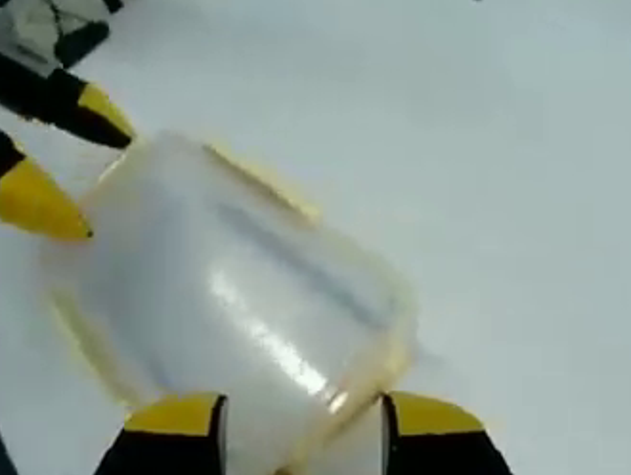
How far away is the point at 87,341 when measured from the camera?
0.233 metres

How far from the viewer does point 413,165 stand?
0.262 m

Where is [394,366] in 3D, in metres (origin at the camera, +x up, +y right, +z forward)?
(-0.066, 0.041, 0.198)

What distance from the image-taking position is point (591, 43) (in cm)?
30.4

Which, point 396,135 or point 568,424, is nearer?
point 568,424

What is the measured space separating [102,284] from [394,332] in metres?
0.194

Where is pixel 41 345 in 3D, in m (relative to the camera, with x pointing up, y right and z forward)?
(-0.082, -0.195, 0.235)

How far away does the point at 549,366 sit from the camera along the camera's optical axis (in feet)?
0.598

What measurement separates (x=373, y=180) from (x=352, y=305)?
86 mm

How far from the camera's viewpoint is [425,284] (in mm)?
220

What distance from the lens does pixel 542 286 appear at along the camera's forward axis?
205 mm

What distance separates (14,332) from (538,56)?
499 millimetres

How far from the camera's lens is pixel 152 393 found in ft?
0.688

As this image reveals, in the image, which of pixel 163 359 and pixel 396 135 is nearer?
pixel 163 359

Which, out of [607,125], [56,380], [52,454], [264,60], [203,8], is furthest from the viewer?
[203,8]

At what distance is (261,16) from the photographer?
40.7 cm

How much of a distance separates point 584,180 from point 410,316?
156mm

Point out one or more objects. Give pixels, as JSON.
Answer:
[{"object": "container", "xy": [236, 297]}]
